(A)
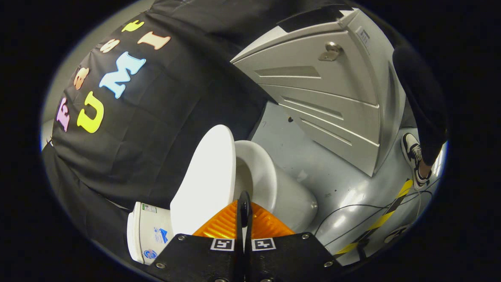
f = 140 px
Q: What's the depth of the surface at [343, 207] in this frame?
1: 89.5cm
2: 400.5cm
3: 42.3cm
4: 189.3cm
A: 3
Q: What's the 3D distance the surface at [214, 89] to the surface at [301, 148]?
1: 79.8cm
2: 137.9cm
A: 1
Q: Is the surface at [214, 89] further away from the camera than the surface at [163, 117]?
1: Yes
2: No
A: 1
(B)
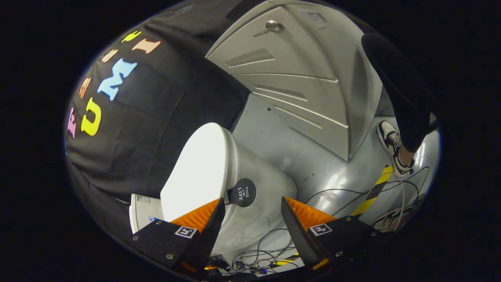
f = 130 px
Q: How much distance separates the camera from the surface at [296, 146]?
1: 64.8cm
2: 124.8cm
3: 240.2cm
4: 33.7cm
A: 1
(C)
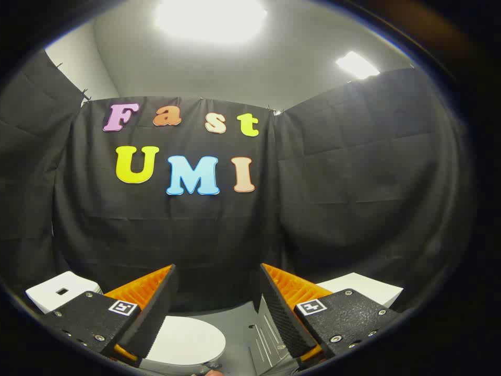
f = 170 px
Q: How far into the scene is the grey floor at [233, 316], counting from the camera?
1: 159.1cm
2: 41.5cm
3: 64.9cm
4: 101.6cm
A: 4
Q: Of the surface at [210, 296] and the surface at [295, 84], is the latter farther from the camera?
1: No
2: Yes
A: 2
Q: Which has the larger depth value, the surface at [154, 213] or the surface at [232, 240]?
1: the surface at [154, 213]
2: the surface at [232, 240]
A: 2
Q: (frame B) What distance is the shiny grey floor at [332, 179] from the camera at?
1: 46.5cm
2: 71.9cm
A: 1
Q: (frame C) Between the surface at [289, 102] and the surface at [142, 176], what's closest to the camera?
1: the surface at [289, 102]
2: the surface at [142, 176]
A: 2
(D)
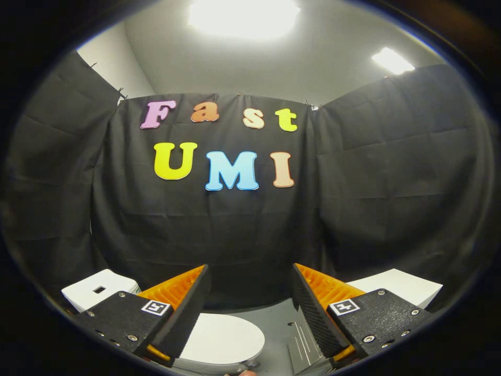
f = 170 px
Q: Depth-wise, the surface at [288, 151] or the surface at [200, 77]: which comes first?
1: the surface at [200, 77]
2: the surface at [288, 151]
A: 2
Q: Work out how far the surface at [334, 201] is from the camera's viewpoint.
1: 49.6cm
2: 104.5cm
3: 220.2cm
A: 2
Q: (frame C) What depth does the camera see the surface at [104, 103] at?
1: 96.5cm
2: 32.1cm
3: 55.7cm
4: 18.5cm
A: 1
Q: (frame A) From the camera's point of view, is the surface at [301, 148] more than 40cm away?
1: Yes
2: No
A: 1
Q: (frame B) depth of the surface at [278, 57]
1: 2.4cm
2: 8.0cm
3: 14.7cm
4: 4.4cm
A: 3
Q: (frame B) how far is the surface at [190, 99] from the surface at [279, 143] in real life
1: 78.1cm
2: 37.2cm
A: 1
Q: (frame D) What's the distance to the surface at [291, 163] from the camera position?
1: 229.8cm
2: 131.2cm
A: 2
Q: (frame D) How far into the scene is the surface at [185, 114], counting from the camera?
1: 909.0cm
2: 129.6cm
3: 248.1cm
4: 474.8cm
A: 2
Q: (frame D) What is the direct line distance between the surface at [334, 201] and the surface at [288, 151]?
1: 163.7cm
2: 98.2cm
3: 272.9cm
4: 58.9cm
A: 4
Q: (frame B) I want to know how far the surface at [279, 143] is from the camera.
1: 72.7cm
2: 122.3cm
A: 1
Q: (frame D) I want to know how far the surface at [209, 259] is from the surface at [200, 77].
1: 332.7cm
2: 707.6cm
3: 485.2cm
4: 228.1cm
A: 1
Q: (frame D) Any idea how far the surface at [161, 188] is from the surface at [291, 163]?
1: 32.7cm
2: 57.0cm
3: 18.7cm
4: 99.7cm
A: 4
